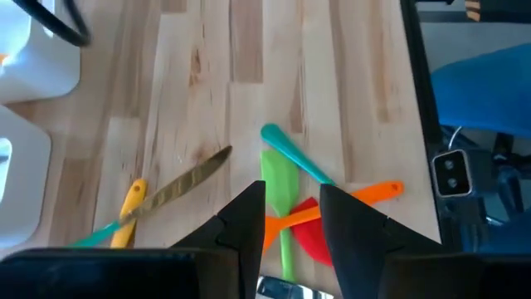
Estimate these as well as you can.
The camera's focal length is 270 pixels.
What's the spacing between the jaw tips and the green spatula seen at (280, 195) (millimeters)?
about 173 millimeters

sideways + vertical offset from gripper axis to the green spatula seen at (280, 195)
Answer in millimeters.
right 2 millimeters / down 83 millimeters

